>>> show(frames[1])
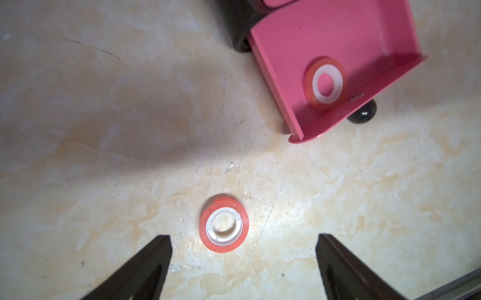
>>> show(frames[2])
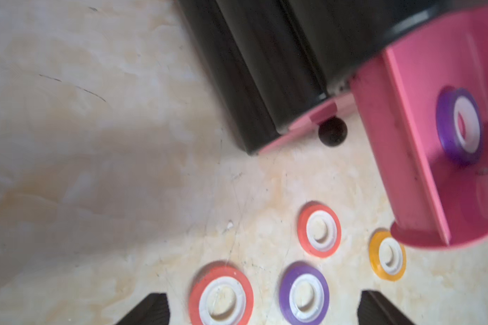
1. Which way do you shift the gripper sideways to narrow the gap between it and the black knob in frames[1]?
right
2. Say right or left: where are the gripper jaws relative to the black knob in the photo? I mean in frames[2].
left
